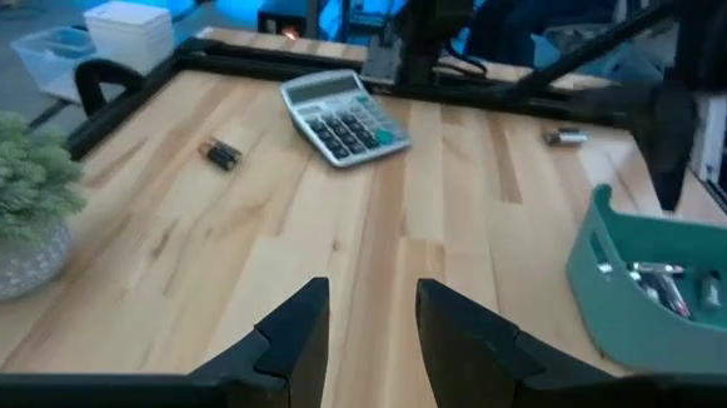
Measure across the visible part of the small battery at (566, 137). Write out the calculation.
True span ≈ 5.6 cm
Edge pixels: (543, 137), (587, 137)
Span in pixels = 587 − 543 = 44 px
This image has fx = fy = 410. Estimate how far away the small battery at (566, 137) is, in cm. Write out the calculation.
Depth = focal length × true span ÷ span in pixels = 410 × 5.6 ÷ 44 = 52.2 cm
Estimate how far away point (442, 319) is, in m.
0.084
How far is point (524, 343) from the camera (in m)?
0.069
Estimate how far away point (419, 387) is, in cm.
28.8
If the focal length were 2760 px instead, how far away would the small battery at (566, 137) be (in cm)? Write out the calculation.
Depth = focal length × true span ÷ span in pixels = 2760 × 5.6 ÷ 44 = 351.3 cm
